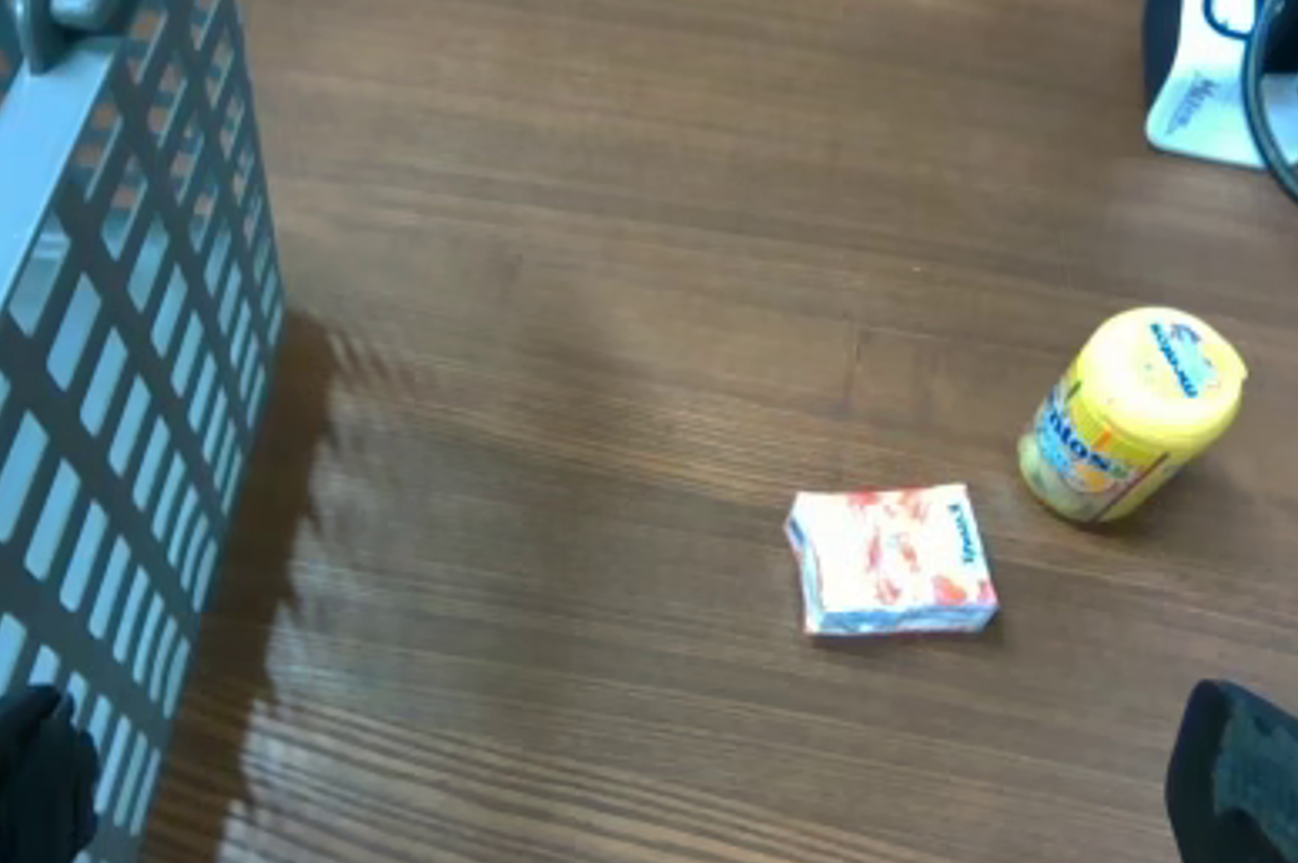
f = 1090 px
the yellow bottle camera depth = 40 cm
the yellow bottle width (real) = 5 cm
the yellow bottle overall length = 10 cm
